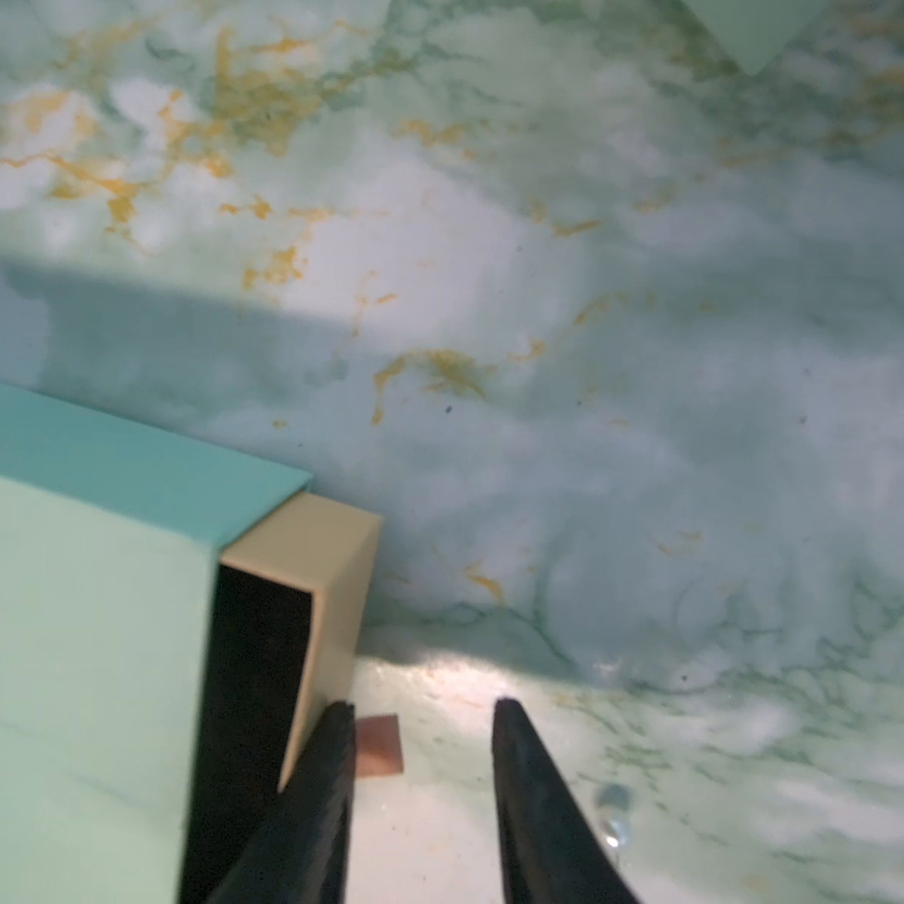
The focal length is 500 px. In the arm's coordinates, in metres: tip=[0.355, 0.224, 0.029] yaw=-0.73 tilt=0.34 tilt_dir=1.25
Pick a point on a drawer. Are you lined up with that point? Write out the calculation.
Drawer: at (336, 580)
Where the gripper would land: (422, 674)
Offset right in the image ≈ -0.011 m
Offset up in the image ≈ 0.032 m
Image right, in the arm's axes = (cos(yaw), sin(yaw)) = (cos(-0.73), sin(-0.73)) = (0.745, -0.667)
Image up, in the arm's axes = (-sin(yaw), cos(yaw)) = (0.667, 0.745)
Move = offset right × image right + offset up × image up = -0.011 × (0.745, -0.667) + 0.032 × (0.667, 0.745) = (0.013, 0.031) m
Target = tip + move = (0.355, 0.224) + (0.013, 0.031) = (0.368, 0.255) m
Distance to move = √(0.013² + 0.031²) = 0.034 m
Lined up (within 0.02 m)? 0.034 ≥ 0.02, so no
